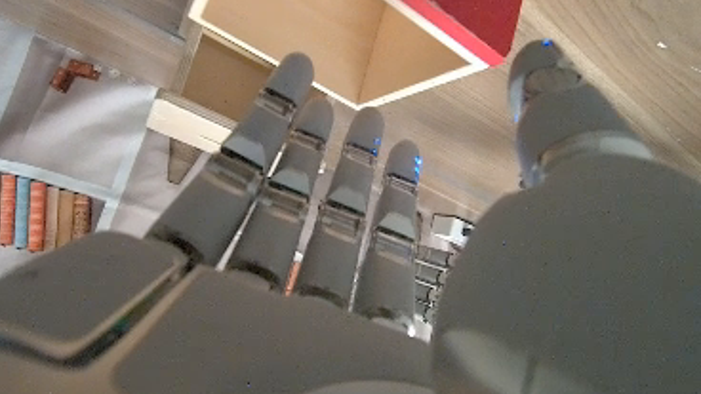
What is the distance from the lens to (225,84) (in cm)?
37.4

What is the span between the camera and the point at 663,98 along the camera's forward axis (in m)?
0.320

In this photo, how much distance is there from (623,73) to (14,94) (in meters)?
0.790

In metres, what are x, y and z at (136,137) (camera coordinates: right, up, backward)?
(-0.366, 0.093, -0.724)

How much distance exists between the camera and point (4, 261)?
0.649 metres

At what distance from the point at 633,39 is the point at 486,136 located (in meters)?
0.224

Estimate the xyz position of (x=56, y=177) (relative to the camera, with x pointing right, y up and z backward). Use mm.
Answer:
(-469, 28, -674)

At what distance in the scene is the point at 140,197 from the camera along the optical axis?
731mm

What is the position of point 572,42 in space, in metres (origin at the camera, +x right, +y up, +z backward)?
(0.154, 0.099, -0.294)

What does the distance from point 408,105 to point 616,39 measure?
229 millimetres

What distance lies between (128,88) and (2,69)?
16.8 cm

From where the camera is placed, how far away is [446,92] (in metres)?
0.422

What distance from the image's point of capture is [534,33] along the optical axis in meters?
0.296

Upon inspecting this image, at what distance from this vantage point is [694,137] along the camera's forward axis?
36.0cm

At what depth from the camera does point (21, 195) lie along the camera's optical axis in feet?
2.151

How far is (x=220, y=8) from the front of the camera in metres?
0.233
